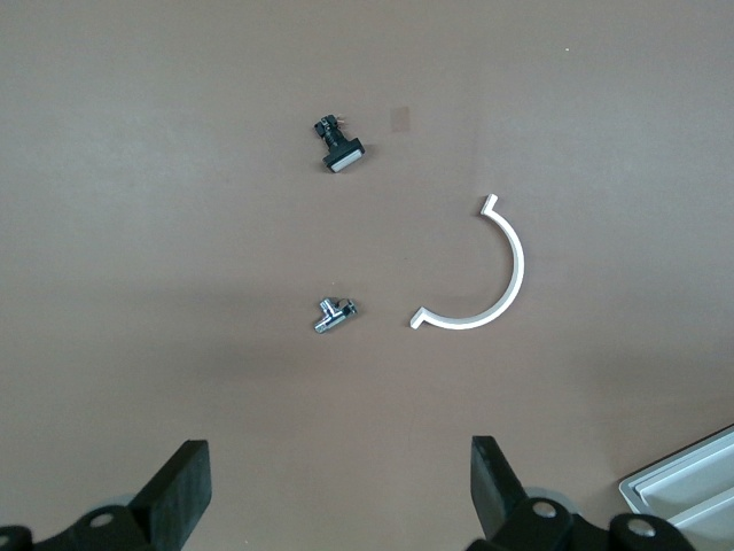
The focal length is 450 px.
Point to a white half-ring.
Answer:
(517, 274)

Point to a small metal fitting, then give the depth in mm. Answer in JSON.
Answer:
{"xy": [333, 313], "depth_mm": 575}

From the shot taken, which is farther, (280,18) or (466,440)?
(466,440)

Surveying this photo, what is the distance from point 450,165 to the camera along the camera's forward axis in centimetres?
55.6

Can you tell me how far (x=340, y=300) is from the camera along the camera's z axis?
0.588 metres

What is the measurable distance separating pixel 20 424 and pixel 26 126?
41.9cm

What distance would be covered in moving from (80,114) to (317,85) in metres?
0.311

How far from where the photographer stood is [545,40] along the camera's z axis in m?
0.528

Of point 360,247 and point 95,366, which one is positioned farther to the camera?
point 95,366

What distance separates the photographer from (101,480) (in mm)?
647

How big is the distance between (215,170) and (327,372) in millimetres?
304

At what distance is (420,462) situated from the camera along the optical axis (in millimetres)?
616

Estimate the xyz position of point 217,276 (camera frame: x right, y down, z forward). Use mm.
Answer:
(-205, -6, 592)

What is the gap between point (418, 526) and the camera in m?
0.631

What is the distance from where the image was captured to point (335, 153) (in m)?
0.533

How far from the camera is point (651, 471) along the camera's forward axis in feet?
1.921

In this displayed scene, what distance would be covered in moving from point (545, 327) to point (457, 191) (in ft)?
0.696

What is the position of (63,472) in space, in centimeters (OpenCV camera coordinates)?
(-45.2, 28.2, 64.8)

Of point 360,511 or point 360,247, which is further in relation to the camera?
point 360,511
